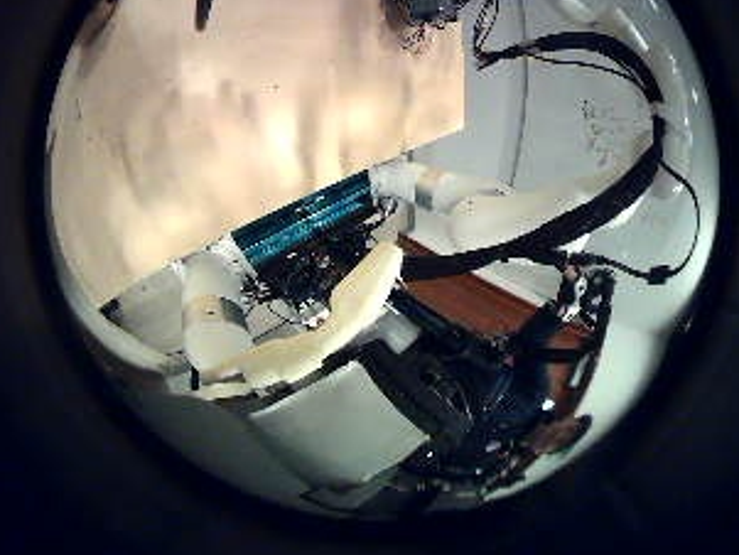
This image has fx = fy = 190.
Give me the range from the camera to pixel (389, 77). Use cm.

20.4

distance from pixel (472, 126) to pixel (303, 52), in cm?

111.2

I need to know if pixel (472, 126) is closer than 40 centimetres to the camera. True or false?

False

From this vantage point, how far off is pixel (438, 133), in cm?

40.1

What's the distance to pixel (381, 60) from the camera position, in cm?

17.0

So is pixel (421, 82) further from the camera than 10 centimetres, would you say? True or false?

True

